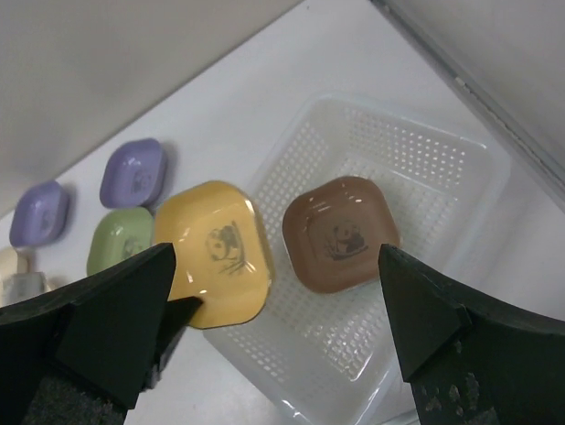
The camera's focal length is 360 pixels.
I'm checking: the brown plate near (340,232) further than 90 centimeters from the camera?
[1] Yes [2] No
2
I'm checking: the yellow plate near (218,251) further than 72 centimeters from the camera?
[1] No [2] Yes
1
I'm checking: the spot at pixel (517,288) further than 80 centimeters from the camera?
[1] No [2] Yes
1
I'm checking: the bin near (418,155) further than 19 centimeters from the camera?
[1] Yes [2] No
1
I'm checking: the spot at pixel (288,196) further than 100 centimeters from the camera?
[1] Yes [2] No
2
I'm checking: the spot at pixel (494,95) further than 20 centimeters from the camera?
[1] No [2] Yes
2
